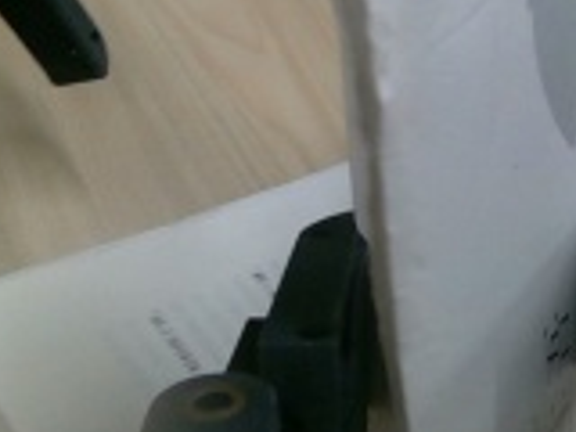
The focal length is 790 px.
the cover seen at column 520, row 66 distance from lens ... 0.086m.
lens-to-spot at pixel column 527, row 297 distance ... 0.089m.
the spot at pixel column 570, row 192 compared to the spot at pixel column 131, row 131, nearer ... The spot at pixel column 570, row 192.
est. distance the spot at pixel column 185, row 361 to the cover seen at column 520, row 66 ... 0.116m.
